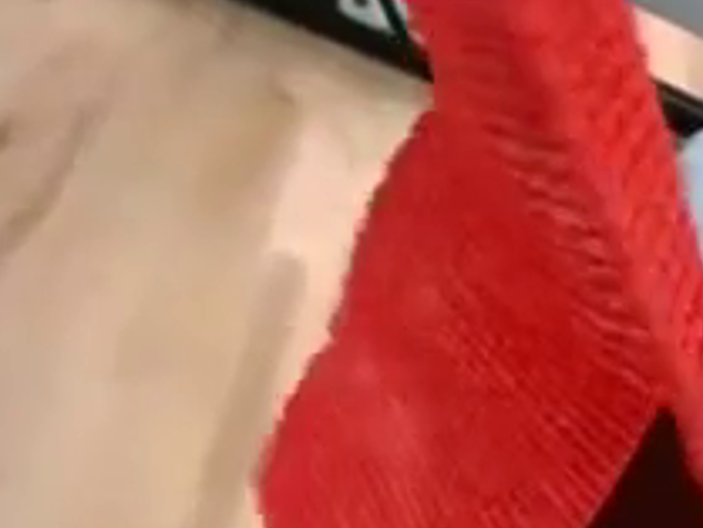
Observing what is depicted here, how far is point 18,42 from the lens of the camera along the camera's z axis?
0.53 m

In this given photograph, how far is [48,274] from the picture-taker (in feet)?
1.48

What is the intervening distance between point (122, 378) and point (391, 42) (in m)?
0.26

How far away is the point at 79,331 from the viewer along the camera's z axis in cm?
43.6

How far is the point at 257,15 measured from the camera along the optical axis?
0.60 meters

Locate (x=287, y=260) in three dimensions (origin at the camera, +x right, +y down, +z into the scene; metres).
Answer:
(-0.025, -0.001, 0.492)

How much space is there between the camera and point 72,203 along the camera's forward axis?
0.48 metres

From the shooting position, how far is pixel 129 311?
45.0 centimetres

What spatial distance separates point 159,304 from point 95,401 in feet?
0.17

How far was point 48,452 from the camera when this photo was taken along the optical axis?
0.40 metres

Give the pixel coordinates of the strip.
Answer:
[657,408]

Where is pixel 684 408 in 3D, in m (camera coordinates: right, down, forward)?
(0.030, 0.013, 0.096)

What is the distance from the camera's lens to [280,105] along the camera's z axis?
1.836 feet
